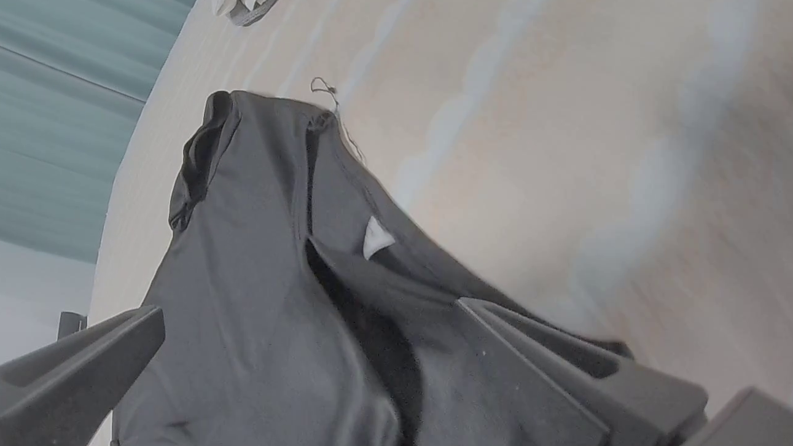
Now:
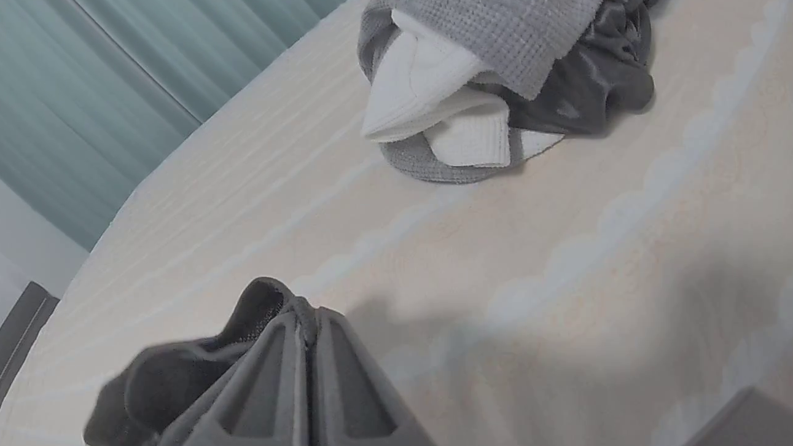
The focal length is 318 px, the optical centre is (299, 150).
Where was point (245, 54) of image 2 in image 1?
[159, 28]
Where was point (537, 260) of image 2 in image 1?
[280, 21]
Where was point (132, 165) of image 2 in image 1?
[102, 166]
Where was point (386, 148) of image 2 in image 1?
[230, 16]
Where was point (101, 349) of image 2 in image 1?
[133, 252]
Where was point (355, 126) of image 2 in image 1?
[228, 24]
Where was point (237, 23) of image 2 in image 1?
[143, 5]
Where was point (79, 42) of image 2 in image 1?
[13, 78]
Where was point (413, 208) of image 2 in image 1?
[248, 37]
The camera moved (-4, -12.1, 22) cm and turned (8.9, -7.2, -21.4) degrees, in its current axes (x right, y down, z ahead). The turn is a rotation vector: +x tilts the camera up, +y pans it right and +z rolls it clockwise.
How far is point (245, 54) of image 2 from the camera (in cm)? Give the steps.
Same point in image 1: (159, 28)
Lens distortion: too large to triangulate
Depth by eye ≈ 142.7 cm
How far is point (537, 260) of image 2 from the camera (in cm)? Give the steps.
Same point in image 1: (280, 21)
Lens distortion: too large to triangulate
Depth by eye ≈ 11.1 cm
